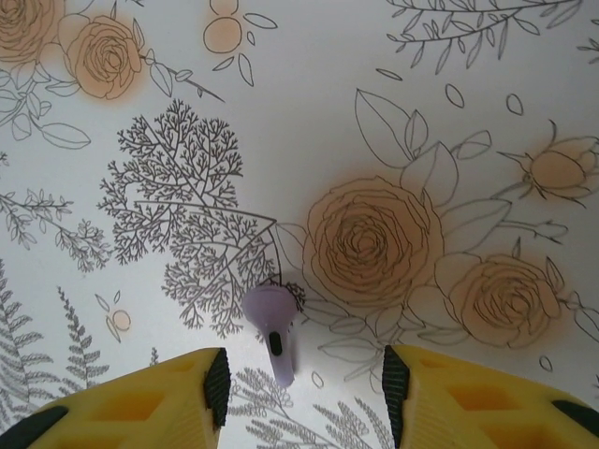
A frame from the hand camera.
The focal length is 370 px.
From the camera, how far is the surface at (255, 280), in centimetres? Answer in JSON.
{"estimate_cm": 11.7}
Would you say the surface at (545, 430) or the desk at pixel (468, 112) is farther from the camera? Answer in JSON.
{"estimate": "desk at pixel (468, 112)"}
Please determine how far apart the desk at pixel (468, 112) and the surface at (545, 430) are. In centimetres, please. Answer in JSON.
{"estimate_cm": 7.7}
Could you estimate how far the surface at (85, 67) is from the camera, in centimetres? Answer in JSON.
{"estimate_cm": 12.3}
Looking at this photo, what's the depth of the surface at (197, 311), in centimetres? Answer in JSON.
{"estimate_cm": 12.2}
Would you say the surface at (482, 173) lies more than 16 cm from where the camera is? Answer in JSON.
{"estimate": false}
